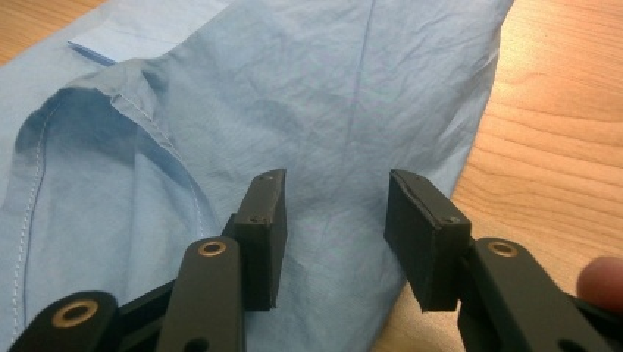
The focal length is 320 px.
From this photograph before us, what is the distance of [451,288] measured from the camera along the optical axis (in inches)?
2.85

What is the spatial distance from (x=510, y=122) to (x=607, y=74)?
0.209 feet

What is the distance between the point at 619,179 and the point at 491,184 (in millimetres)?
52

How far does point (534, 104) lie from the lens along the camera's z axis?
0.484 ft

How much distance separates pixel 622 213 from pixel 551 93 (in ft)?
0.202

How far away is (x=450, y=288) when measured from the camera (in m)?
0.072

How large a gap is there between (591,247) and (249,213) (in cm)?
12.4

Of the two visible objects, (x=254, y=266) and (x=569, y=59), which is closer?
(x=254, y=266)

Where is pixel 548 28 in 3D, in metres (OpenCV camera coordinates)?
(0.130, -0.081, 0.174)

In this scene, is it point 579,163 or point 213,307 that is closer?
point 213,307

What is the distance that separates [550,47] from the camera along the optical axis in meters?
0.166

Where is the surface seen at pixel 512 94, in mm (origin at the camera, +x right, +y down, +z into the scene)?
(96, -39, 151)

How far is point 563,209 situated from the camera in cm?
12.2

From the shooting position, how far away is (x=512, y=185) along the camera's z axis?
12.7cm

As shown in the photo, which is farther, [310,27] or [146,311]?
[310,27]

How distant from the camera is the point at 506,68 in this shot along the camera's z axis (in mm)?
159

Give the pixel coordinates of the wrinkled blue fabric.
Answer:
[309,110]

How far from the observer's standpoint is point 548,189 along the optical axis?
0.415 ft
